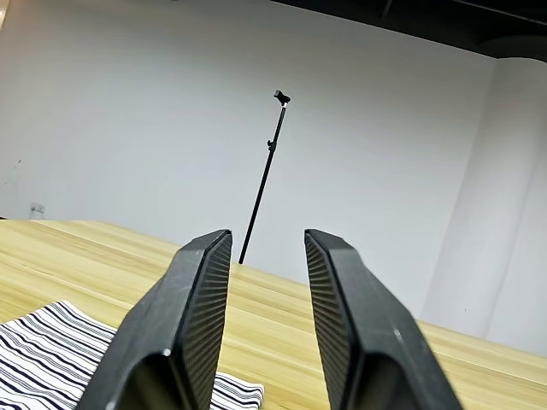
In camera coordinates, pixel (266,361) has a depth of 374 millimeters.
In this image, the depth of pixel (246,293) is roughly 629 millimeters.
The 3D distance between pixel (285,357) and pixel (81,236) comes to 652 millimeters.
